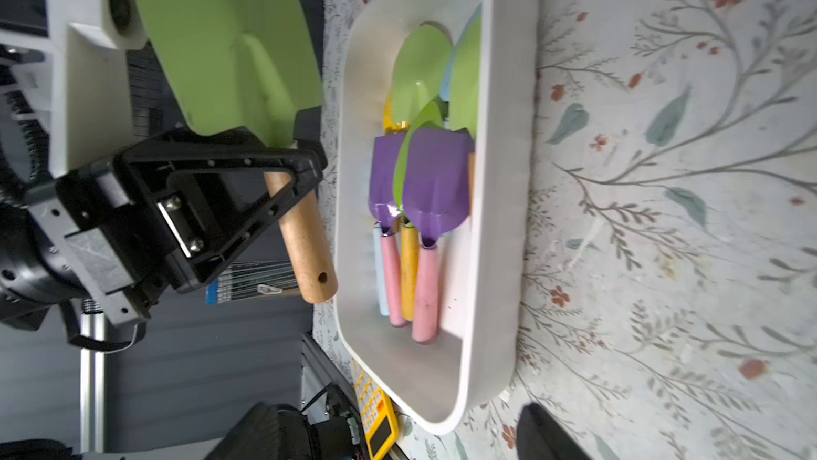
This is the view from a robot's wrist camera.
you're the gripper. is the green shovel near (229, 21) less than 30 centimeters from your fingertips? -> yep
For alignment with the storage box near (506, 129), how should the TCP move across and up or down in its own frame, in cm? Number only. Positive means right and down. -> (7.0, -3.4)
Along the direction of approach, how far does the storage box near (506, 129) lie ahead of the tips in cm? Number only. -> 17.6
